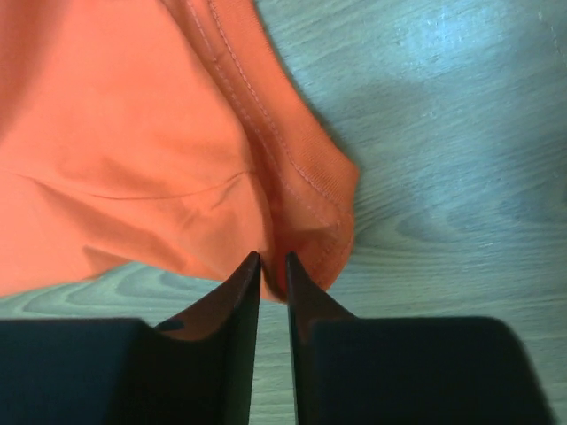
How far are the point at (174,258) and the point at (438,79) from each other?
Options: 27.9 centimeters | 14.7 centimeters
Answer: 14.7 centimeters
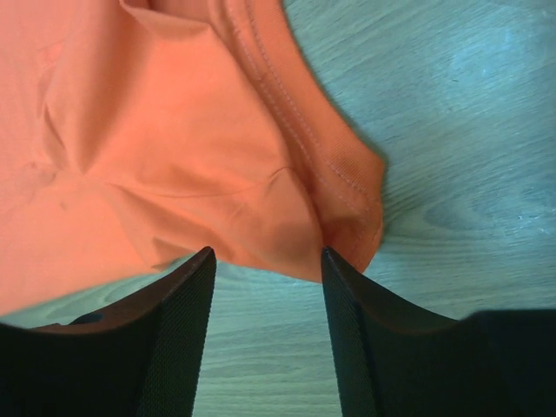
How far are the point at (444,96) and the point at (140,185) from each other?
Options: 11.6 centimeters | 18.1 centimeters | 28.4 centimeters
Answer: 18.1 centimeters
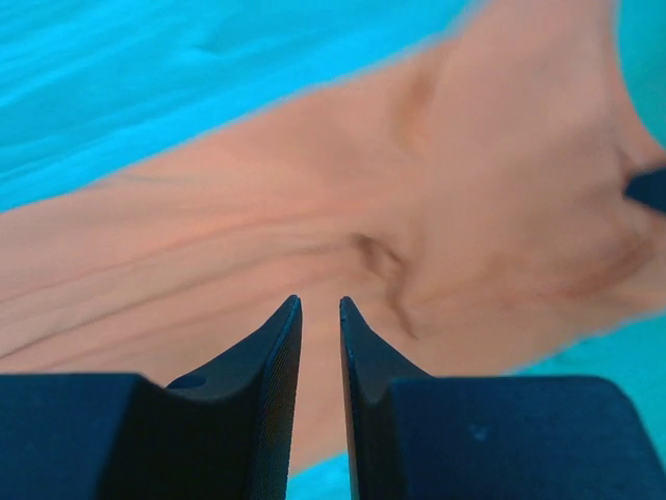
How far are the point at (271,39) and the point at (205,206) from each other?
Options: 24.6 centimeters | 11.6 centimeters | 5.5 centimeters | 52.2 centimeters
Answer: 11.6 centimeters
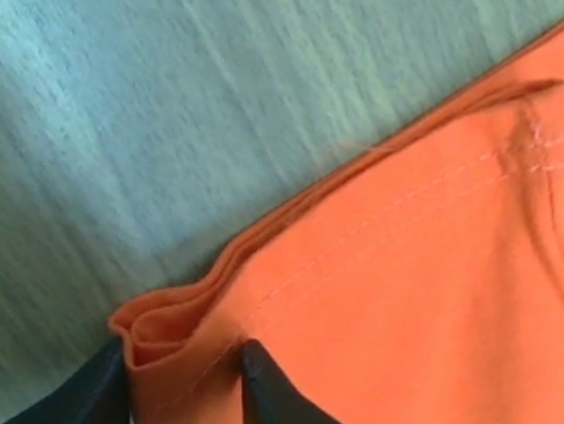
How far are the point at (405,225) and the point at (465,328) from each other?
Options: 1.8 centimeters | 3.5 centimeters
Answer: 3.5 centimeters
